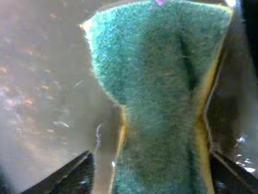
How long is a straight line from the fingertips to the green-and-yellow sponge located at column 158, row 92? I estimate 41 millimetres.
